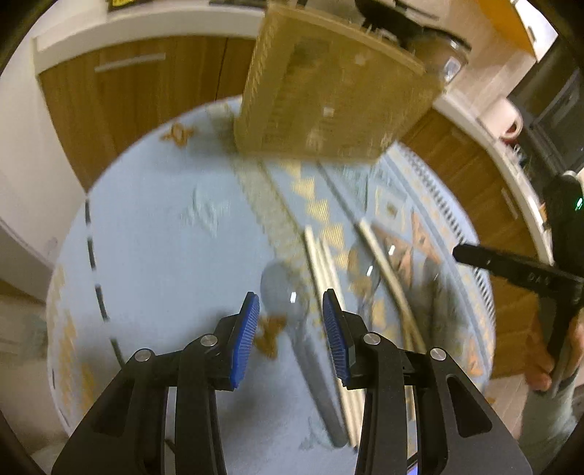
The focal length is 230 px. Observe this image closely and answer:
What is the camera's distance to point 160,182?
0.170 m

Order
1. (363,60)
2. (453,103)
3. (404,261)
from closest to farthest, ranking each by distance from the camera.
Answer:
(363,60), (404,261), (453,103)

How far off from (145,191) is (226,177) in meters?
0.077

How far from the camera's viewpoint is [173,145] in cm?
18.9

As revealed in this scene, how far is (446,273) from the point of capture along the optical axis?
248 millimetres

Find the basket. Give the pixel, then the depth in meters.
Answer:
(328, 95), 0.155 meters

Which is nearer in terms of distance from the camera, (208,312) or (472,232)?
(208,312)

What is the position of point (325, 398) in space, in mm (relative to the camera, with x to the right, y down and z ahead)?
(26, 121, 144)

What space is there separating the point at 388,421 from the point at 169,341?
14.1 centimetres

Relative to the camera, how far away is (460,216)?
32.7cm

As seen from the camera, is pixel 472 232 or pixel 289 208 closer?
pixel 289 208

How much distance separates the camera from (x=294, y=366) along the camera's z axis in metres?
0.149

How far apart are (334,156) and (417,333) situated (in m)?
0.211

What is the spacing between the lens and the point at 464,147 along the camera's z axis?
2.173 ft

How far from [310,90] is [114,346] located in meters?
0.243

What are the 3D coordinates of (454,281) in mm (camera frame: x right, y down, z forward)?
(228, 53, 250)

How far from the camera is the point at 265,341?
150mm

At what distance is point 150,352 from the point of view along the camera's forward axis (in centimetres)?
6.5
